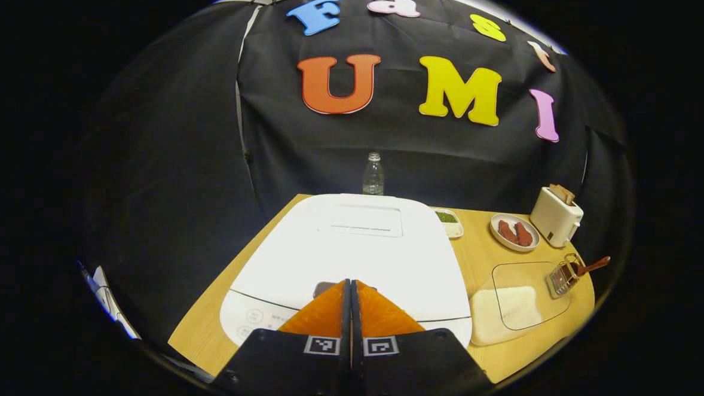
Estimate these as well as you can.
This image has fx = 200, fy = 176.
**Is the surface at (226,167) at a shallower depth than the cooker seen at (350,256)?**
nope

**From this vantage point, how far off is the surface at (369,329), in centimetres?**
7.8 centimetres

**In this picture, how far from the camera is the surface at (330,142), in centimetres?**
65.9 centimetres

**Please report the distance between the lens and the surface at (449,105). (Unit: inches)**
21.5 inches

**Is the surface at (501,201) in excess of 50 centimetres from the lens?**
yep

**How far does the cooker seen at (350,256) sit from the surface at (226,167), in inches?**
27.3 inches

